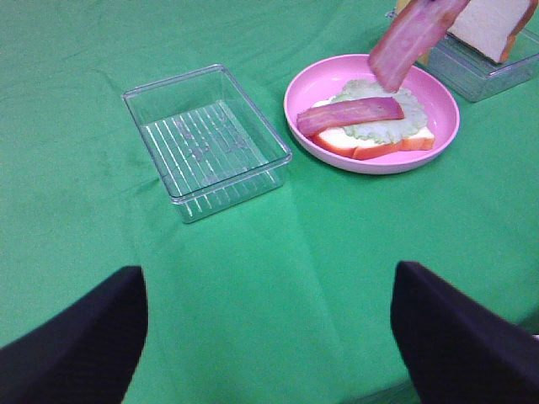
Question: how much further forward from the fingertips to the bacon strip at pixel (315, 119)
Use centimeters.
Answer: Roughly 40 cm ahead of the tips.

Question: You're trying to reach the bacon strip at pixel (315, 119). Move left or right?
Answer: My answer: right.

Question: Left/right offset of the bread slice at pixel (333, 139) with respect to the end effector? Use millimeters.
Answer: It comes to 82 mm to the right.

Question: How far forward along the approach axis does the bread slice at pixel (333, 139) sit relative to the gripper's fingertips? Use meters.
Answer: Around 0.37 m to go.

